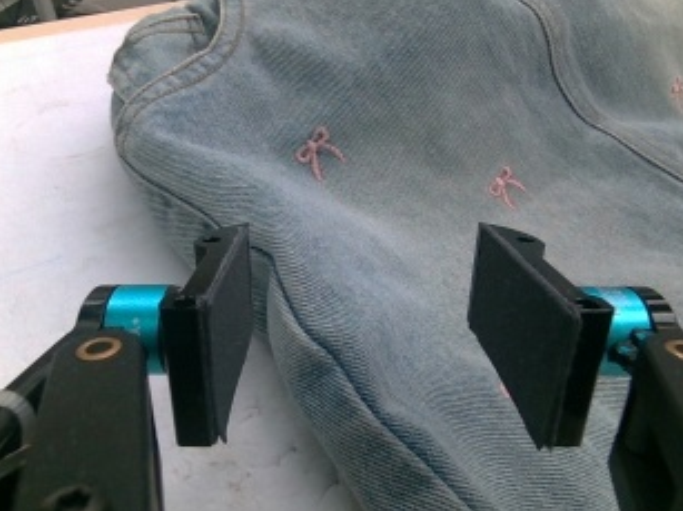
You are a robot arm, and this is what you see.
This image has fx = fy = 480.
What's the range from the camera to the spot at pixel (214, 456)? 12.9 cm.
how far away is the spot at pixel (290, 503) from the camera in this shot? 12.2 cm.
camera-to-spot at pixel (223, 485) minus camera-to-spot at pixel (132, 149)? -4.1 cm.
